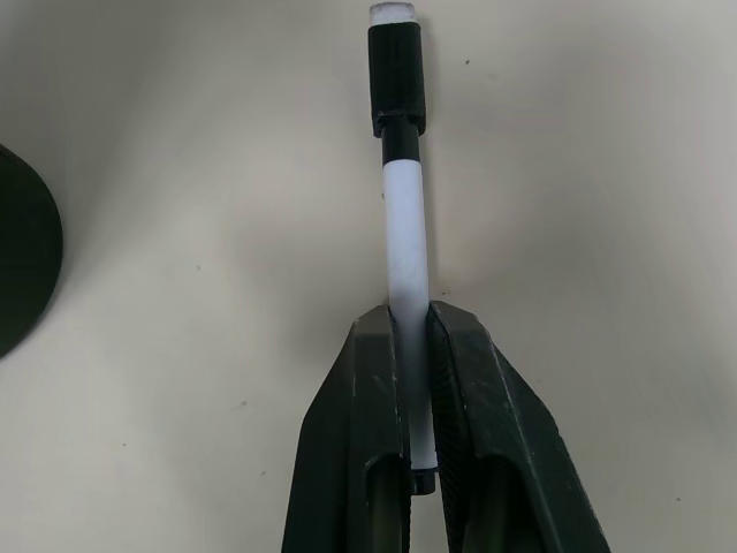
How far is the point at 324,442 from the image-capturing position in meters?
0.062

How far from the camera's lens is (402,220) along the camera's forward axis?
98 millimetres

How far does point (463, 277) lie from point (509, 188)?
24 millimetres

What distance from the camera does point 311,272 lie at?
0.102 m

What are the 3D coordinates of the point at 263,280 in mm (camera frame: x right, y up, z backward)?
(-24, 0, -104)

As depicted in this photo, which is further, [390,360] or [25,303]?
[25,303]

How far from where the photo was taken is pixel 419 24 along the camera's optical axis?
0.362 ft

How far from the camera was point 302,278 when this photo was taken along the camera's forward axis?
102mm

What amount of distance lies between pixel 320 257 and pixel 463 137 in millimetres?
44

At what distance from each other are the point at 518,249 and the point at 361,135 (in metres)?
0.044

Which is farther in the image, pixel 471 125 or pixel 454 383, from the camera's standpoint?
pixel 471 125

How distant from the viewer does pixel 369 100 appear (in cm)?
10.4

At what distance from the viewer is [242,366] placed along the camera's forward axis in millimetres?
102

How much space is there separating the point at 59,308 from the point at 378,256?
0.258 ft

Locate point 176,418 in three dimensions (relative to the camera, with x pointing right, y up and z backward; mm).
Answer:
(-43, -31, -101)

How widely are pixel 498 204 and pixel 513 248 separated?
0.035ft

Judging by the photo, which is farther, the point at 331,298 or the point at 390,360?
the point at 331,298

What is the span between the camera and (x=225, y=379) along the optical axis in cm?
10.2

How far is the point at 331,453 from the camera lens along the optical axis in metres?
0.061

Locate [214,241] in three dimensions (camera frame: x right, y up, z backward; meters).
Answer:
(-0.036, 0.009, -0.107)

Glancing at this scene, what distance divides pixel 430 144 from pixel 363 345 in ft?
0.185
